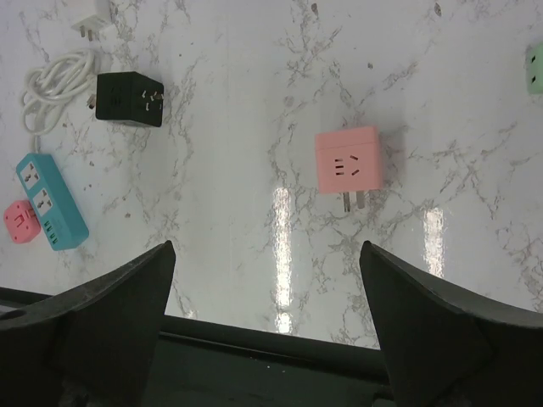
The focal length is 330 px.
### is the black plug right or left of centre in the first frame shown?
left

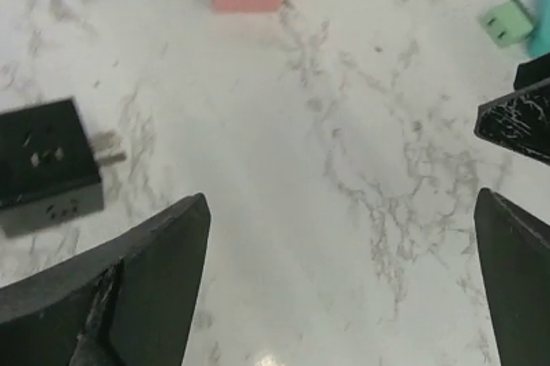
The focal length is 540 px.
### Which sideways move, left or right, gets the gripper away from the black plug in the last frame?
right

